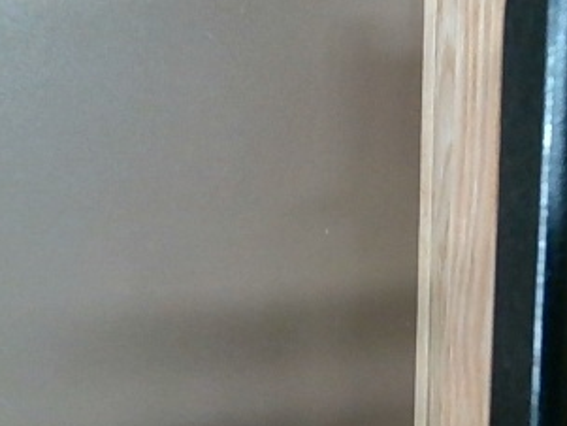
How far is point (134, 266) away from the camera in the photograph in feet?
1.086

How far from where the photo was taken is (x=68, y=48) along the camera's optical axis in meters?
0.318

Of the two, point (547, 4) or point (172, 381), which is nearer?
point (547, 4)

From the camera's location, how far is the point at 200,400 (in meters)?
0.344

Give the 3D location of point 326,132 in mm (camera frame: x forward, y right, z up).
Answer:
(349, 21, 37)

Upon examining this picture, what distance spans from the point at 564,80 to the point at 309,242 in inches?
10.09

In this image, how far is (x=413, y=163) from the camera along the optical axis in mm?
361

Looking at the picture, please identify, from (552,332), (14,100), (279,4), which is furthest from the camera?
(279,4)

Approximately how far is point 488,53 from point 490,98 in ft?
0.039

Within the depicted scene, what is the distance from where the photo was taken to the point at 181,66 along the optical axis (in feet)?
1.082

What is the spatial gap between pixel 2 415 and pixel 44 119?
129 mm

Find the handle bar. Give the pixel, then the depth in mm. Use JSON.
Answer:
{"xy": [539, 332], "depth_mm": 99}

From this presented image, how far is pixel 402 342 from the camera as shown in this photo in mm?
368

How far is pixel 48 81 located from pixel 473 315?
8.56 inches

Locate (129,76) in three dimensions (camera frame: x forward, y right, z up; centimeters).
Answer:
(32.5, -6.6, 5.8)

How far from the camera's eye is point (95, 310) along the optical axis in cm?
32.8

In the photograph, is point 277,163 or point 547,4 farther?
point 277,163

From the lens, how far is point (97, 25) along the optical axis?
0.320 metres
